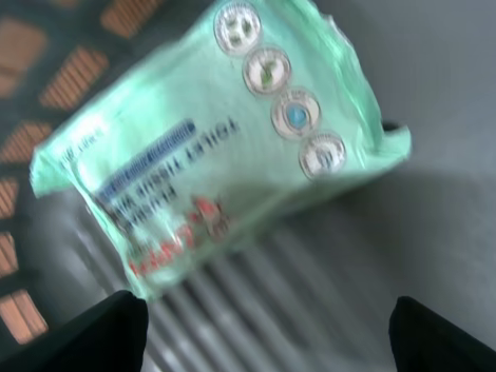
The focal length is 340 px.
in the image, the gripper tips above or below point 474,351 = above
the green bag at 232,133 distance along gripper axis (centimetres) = 3.4
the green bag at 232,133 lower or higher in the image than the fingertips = higher
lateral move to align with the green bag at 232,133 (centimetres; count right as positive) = -0.9
